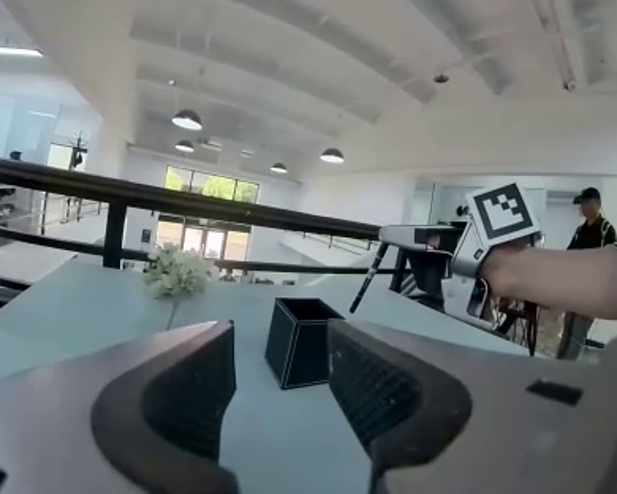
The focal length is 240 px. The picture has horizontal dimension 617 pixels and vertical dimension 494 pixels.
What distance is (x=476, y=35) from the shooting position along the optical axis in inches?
86.40

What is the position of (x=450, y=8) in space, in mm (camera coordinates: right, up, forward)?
(1906, 2889, 1896)

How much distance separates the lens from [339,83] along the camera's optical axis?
423.4cm

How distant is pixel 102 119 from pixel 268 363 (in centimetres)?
533.8

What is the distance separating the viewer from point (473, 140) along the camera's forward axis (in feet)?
12.24

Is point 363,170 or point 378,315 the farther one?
point 363,170

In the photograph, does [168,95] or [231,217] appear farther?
[168,95]

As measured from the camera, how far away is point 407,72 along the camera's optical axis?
3.55m

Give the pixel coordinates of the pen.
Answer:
[367, 277]

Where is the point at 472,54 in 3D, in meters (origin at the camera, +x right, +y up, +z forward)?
(2.518, 2.697, 2.478)

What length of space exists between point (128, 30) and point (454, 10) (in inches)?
202.36

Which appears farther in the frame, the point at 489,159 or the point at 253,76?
the point at 253,76

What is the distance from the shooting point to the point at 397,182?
16.565 ft

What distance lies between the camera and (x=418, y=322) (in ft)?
2.54

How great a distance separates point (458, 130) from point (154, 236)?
8.11 meters

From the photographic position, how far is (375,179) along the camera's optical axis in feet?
17.74

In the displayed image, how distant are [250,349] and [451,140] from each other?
5.14m

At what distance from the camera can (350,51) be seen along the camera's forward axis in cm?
310.1
